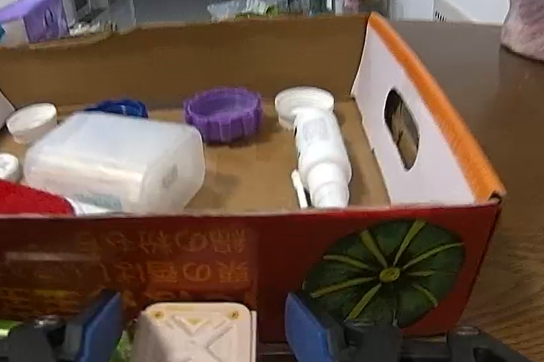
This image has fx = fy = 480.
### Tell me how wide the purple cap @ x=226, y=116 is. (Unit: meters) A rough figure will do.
0.05 m

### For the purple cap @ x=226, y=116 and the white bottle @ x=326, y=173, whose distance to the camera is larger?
the purple cap

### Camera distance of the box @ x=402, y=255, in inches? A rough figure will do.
6 in

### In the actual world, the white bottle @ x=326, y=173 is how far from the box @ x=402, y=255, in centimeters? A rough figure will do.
9 cm

